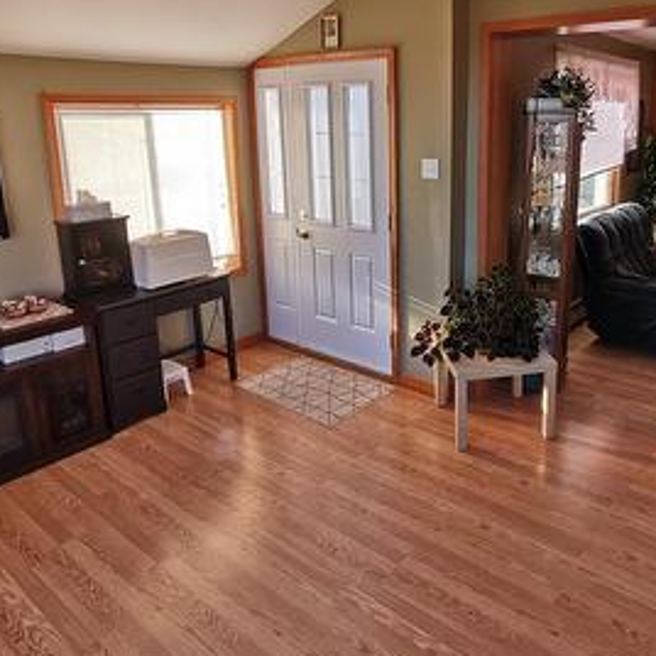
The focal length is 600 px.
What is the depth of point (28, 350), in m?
2.801
